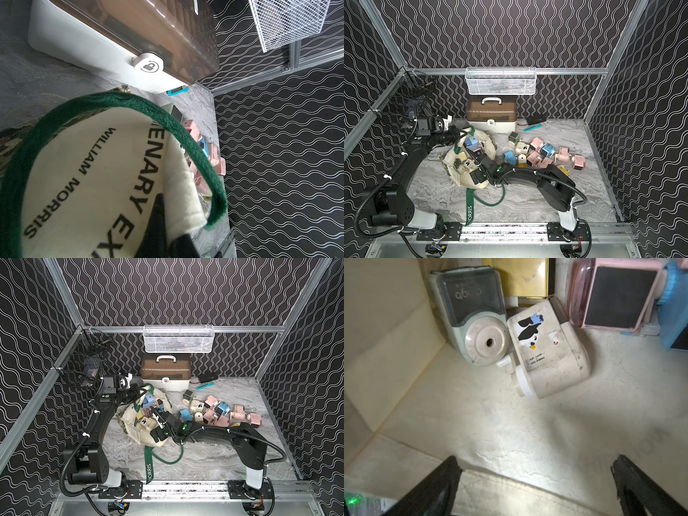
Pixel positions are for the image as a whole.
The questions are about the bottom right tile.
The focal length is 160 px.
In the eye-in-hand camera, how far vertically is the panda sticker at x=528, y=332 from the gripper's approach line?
Up by 5.1 cm.

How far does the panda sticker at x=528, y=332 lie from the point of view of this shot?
Around 15.3 cm.

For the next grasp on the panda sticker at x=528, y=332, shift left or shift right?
Left.

